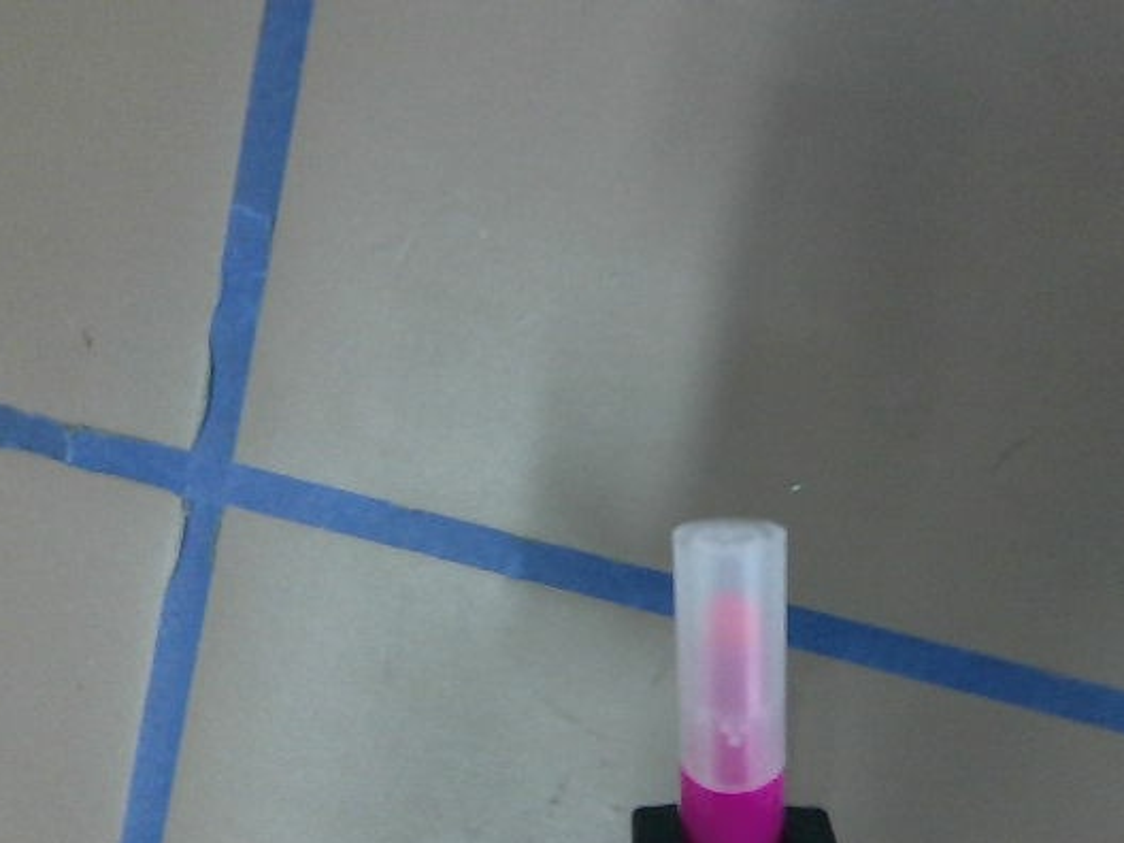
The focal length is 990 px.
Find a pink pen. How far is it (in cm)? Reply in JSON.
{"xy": [729, 563], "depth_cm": 14.1}
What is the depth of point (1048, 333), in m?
0.213
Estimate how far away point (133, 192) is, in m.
0.211
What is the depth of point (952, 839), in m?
0.238
